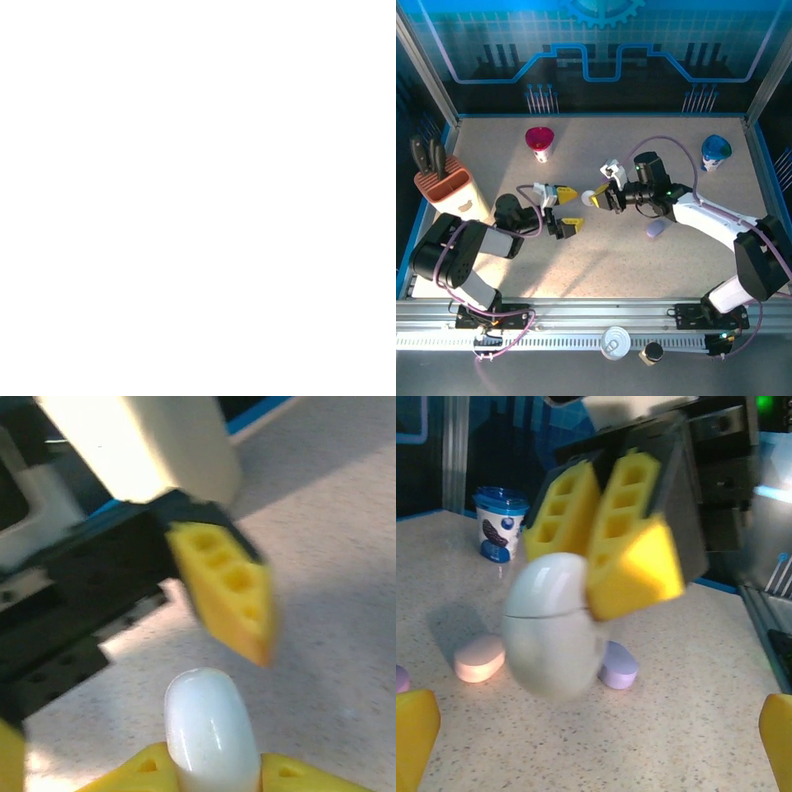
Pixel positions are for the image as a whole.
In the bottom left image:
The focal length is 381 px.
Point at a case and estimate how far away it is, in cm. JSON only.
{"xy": [210, 735], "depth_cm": 8.0}
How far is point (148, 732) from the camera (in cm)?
32.7
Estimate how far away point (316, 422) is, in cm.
49.4
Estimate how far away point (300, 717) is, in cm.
27.9
